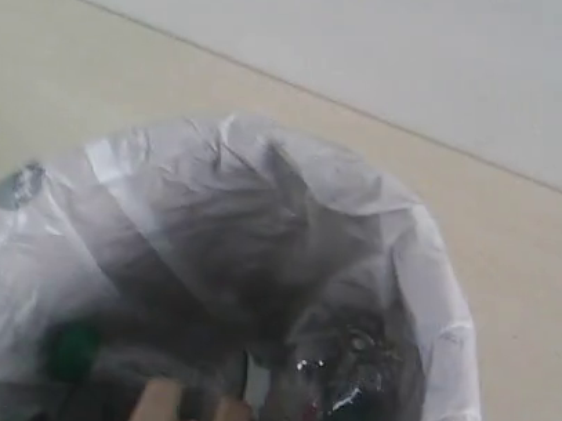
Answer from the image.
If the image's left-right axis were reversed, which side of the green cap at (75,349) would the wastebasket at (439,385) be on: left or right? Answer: left
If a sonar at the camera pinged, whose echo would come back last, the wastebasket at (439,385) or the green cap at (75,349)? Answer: the green cap
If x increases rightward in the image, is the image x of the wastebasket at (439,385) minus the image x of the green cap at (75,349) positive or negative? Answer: positive
